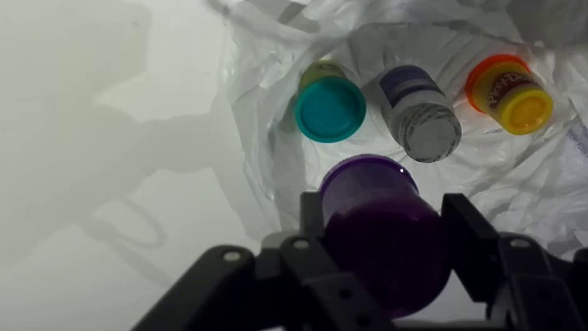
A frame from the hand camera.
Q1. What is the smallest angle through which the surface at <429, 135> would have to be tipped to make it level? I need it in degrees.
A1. Roughly 4°

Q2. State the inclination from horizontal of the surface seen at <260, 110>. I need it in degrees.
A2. Roughly 75°

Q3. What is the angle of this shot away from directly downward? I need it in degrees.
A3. Roughly 35°

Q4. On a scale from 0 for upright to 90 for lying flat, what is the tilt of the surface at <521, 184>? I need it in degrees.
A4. Roughly 33°

